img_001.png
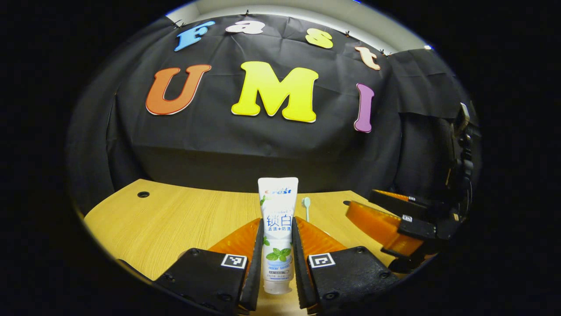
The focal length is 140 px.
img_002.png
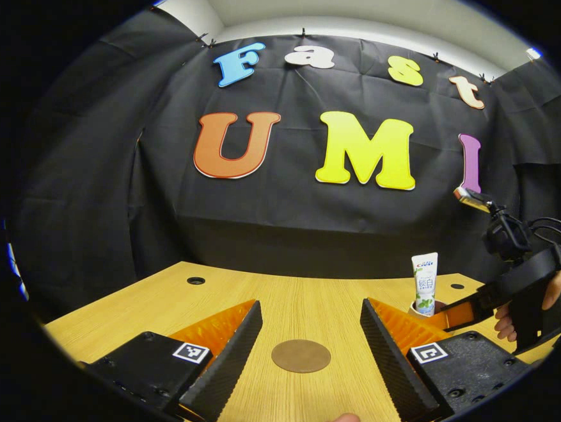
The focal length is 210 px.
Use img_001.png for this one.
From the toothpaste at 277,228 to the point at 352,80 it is 82.8 cm.
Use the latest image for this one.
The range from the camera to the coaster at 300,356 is 23.5 cm.
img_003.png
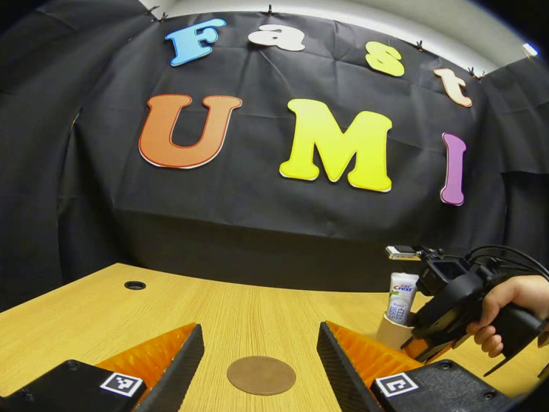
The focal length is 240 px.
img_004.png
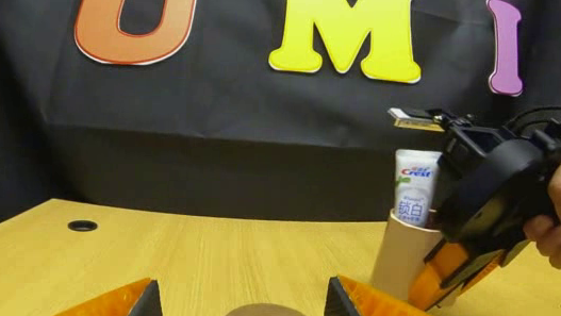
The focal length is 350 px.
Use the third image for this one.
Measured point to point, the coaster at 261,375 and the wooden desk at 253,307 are 23.4 cm apart.
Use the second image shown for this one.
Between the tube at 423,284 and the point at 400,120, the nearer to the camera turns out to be the tube at 423,284.
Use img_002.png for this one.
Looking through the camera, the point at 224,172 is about 62.8 cm away.
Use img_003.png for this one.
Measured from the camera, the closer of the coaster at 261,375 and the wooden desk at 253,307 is the coaster.
